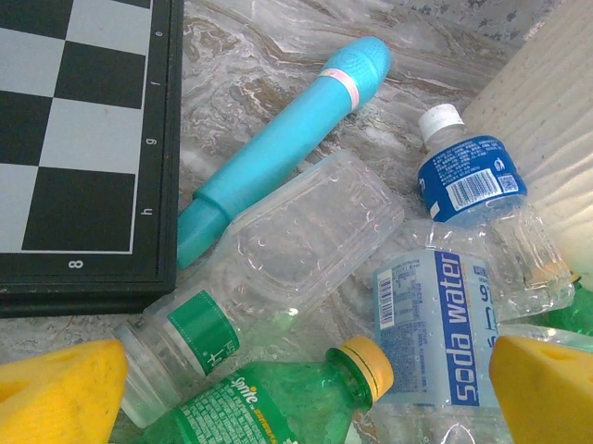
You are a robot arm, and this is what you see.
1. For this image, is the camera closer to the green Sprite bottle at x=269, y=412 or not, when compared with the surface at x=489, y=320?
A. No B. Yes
B
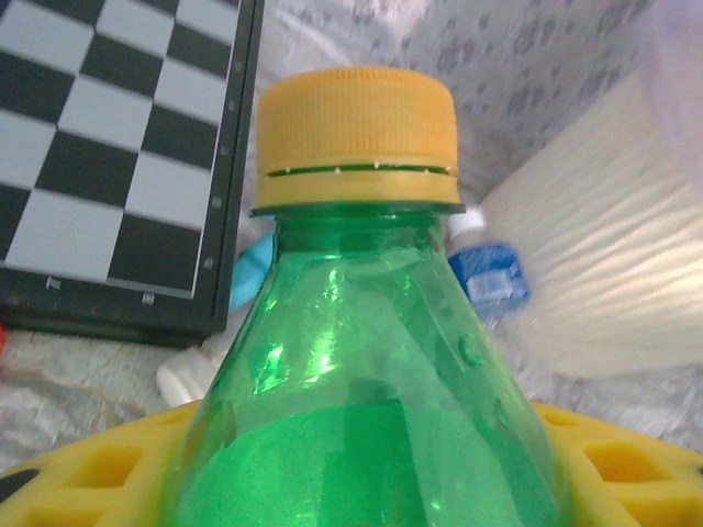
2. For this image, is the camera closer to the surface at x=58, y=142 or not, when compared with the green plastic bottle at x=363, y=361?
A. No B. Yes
A
